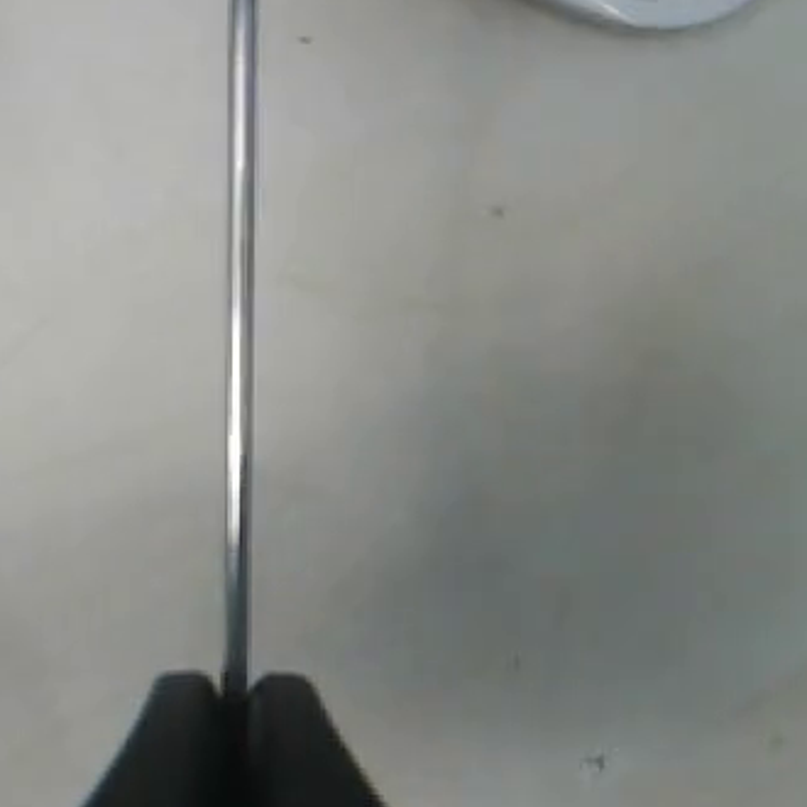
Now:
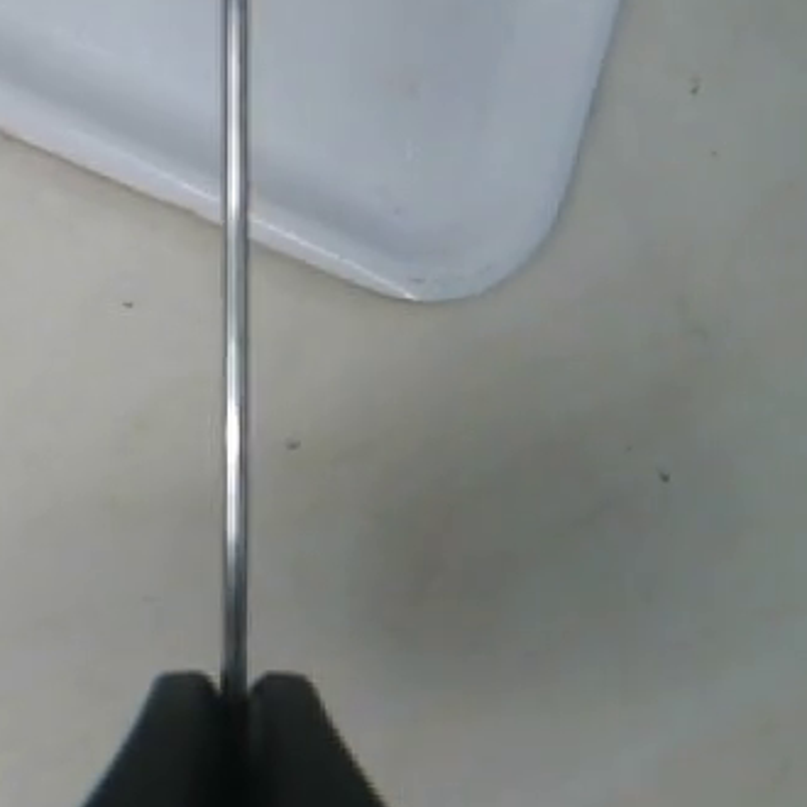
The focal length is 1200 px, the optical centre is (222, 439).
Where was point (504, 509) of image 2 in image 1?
[745, 284]
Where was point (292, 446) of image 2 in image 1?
[491, 213]
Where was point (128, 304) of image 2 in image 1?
[304, 36]
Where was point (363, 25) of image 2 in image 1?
out of view
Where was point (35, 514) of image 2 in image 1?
[207, 286]
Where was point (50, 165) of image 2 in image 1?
out of view
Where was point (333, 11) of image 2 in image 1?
out of view
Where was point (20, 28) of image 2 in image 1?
out of view
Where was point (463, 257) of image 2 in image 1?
out of view
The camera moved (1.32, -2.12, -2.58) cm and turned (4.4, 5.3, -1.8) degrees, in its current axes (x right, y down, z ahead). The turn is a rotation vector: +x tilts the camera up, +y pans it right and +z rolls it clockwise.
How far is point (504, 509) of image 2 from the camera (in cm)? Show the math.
Same point in image 1: (745, 284)
Lens distortion: small
Without the rotation = (745, 284) rotated by (-4.4, -5.3, 1.8) degrees = (618, 395)
Shift in x = 618 - 504 = 114 px
Pixels from centre = 618 - 222 = 396 px
Depth = (focal length × move right - pixels from centre × move ahead) / shift = (1200 × 1.32 - 396 × (-2.58)) / 114 = (1584 - (-1021.68)) / 114 = 2605.68 / 114 = 22.9 cm
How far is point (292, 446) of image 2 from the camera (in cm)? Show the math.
Same point in image 1: (491, 213)
Lens distortion: small
Without the rotation = (491, 213) rotated by (-4.4, -5.3, 1.8) degrees = (379, 317)
Shift in y = 317 - 446 = -129 px
Pixels from centre = 317 - 439 = -122 px
Depth = (focal length × move down - pixels from centre × move ahead) / shift = (1200 × (-2.12) - (-122) × (-2.58)) / (-129) = (-2544 - 314.76) / (-129) = -2858.76 / (-129) = 22.2 cm
